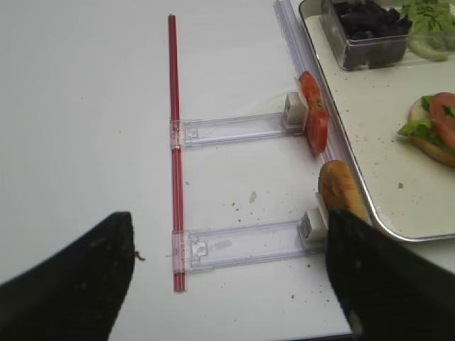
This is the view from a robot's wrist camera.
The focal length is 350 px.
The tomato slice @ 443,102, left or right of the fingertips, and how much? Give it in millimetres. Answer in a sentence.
Compared with the fingertips, the tomato slice @ 443,102 sits off to the side by 233 mm right.
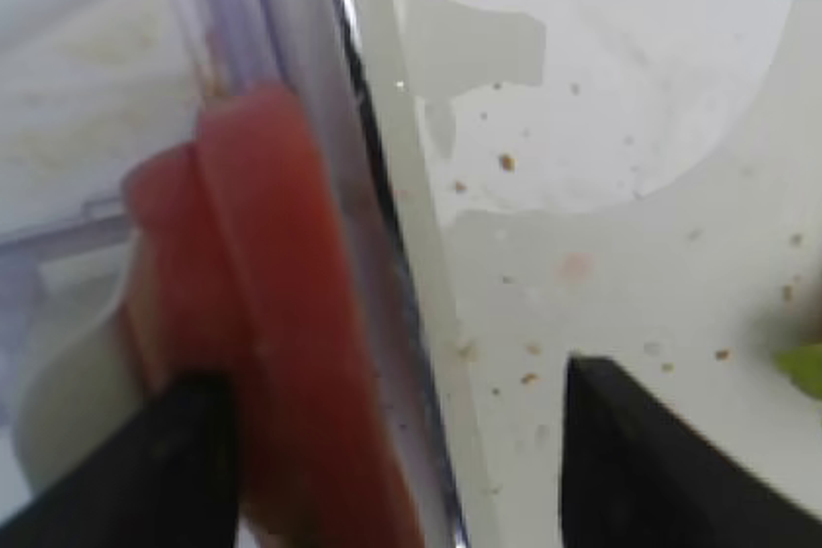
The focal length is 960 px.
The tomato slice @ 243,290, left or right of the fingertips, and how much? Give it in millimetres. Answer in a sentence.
Compared with the fingertips, the tomato slice @ 243,290 sits off to the side by 18 mm left.
